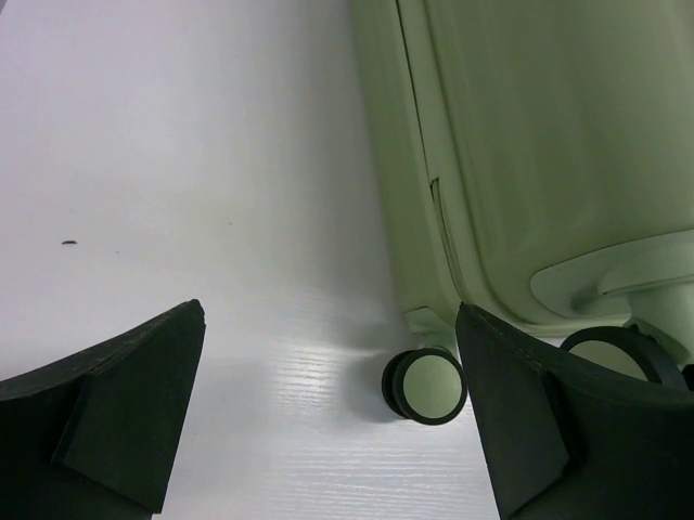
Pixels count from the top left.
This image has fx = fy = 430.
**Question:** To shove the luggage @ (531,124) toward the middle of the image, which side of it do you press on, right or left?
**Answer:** right

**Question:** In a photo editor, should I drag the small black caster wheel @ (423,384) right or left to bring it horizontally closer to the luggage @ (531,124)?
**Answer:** right

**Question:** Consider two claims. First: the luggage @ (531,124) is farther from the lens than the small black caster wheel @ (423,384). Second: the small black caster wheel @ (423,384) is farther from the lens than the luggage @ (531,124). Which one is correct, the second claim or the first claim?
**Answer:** the second claim

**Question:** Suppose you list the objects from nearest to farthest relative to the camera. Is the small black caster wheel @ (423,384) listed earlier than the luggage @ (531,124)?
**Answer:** no

